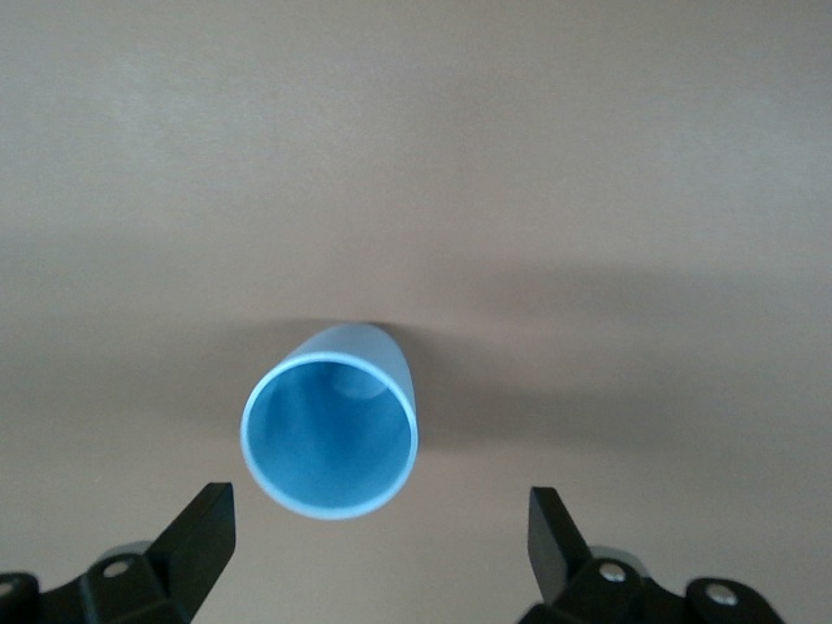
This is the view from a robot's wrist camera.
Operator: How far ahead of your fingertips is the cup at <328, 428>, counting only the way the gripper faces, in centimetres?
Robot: ~12.9cm.
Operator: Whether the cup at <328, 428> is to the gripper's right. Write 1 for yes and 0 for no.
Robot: 0
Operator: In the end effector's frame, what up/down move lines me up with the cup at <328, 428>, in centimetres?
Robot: Down: 2.2cm.
